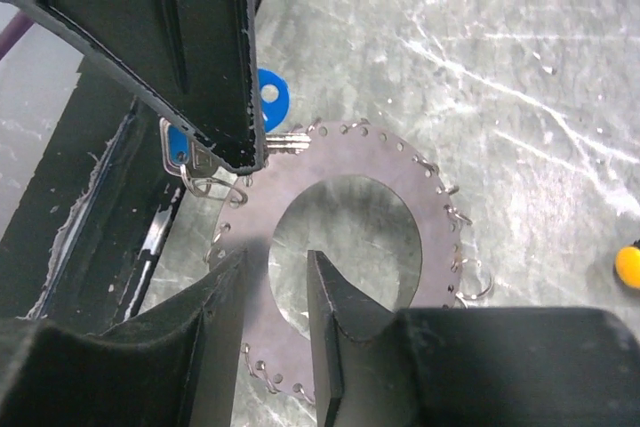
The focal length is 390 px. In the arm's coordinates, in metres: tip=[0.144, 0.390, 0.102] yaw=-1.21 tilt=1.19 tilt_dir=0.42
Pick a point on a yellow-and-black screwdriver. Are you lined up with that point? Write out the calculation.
Yellow-and-black screwdriver: at (639, 257)
Going straight down, the gripper lands at: (306, 287)
Gap right in the picture ≈ 0.168 m
Gap up in the picture ≈ 0.008 m
Picture right, in the arm's axes = (cos(yaw), sin(yaw)) = (cos(-1.21), sin(-1.21)) = (0.353, -0.936)
Picture up, in the arm's axes = (-sin(yaw), cos(yaw)) = (0.936, 0.353)
Move = gap right × picture right + gap up × picture up = 0.168 × (0.353, -0.936) + 0.008 × (0.936, 0.353) = (0.067, -0.154) m
New position = tip + move = (0.144, 0.390) + (0.067, -0.154) = (0.211, 0.236) m
Distance to move = √(0.067² + (-0.154)²) = 0.168 m
Lined up (within 0.02 m)? 0.168 ≥ 0.02, so no
